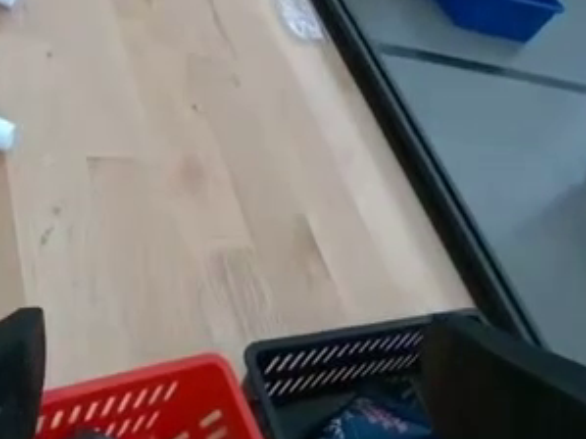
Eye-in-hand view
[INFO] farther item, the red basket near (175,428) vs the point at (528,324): the point at (528,324)
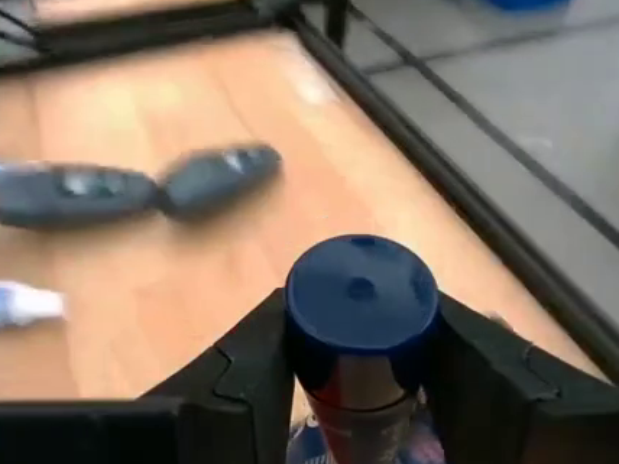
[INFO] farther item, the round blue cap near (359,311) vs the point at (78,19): the point at (78,19)
